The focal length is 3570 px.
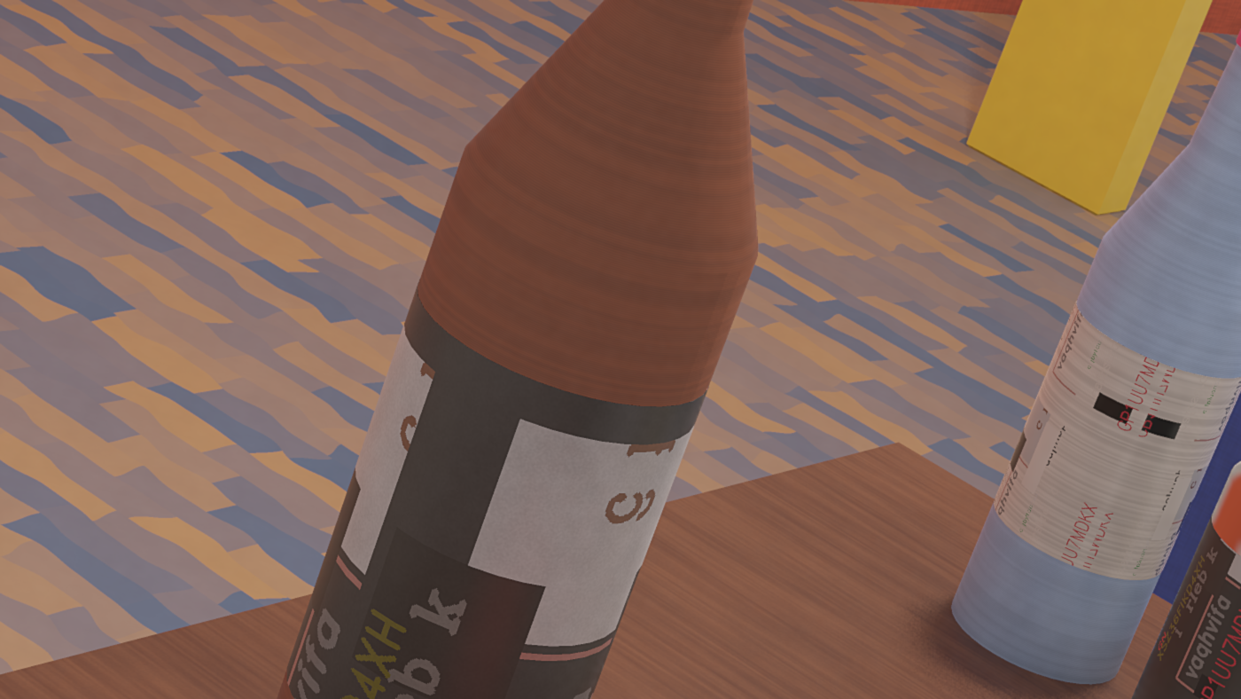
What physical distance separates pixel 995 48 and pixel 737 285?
4.046 m

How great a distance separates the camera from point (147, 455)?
2.771 m

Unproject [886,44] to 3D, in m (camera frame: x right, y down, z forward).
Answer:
(0.349, -0.399, 4.678)

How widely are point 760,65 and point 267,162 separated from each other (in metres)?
1.063

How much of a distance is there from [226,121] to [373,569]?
270.1cm

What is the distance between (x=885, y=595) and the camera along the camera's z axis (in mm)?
1192

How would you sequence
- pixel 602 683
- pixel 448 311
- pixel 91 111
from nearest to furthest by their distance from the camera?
pixel 448 311
pixel 602 683
pixel 91 111

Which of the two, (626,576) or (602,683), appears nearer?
(626,576)

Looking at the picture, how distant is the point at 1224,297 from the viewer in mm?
1128

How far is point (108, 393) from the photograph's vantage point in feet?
9.359

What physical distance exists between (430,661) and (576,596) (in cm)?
3.9

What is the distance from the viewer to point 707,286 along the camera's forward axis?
84.6 centimetres

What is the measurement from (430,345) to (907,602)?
0.372 m

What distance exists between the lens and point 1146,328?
1133mm

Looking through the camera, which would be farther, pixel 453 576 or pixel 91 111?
pixel 91 111

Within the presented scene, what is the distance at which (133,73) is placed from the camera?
11.740ft

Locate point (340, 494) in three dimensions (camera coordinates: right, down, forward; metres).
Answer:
(-0.221, 0.115, 2.825)

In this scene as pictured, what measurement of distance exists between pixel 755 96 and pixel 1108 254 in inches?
122.74

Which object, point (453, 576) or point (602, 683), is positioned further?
point (602, 683)

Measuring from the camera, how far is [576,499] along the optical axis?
0.858m

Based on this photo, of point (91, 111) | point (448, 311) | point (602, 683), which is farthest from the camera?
point (91, 111)

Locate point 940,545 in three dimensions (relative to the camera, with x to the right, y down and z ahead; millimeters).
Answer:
(112, 69, 1248)

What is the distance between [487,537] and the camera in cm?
85.9
